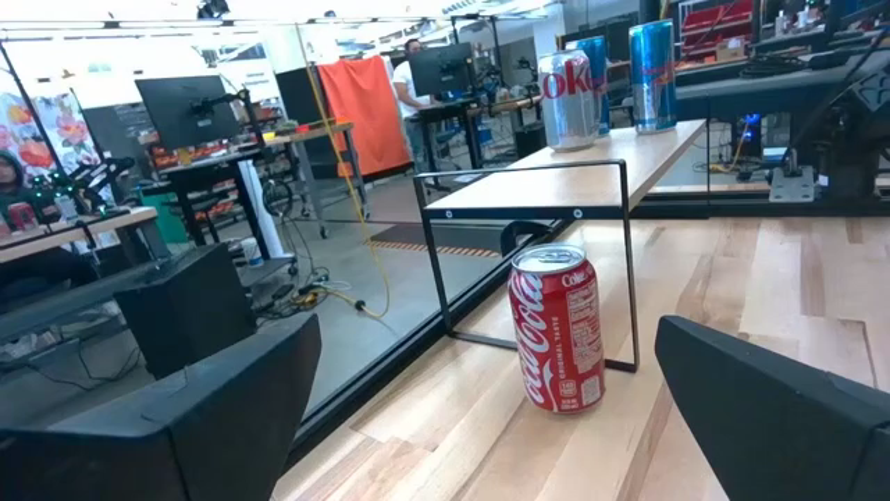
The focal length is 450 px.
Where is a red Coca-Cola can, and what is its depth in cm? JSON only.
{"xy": [554, 294], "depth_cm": 30.9}
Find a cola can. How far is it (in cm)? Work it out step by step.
Location: (570, 105)
Endpoints: (543, 102), (595, 98)
Apparent size = √((595 − 543)² + (102 − 98)²) = 52 px
Real size ≈ 6.6 cm
Depth = focal length × real size ÷ apparent size = 450 × 6.6 ÷ 52 = 57.1 cm
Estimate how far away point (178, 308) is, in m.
2.078
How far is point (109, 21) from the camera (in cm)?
386.7
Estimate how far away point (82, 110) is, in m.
3.652
